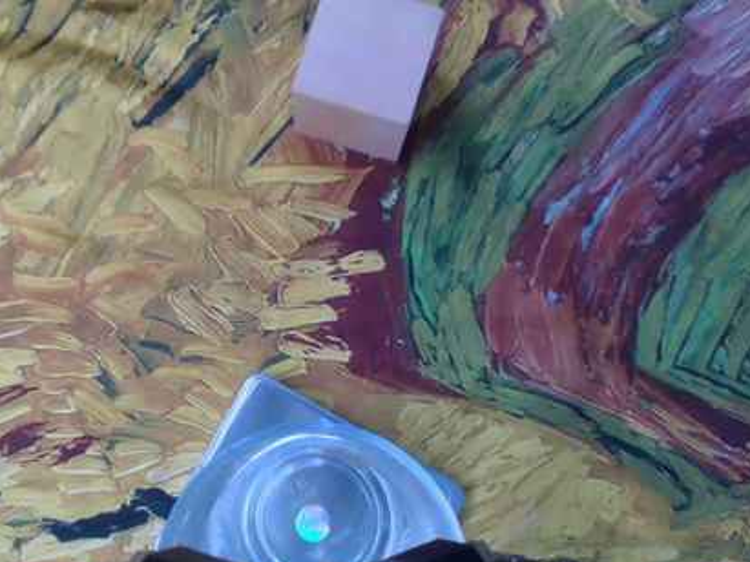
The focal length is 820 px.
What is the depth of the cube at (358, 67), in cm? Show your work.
True span ≈ 5.7 cm
Edge pixels: (305, 51), (421, 86)
Span in the image = √((421 − 305)² + (86 − 51)²) = 121 px
Distance from the camera = focal length × true span / span in the image = 820 × 5.7 / 121 = 38.6 cm
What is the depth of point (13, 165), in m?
0.45
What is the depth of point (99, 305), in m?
0.44
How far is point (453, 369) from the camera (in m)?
0.44
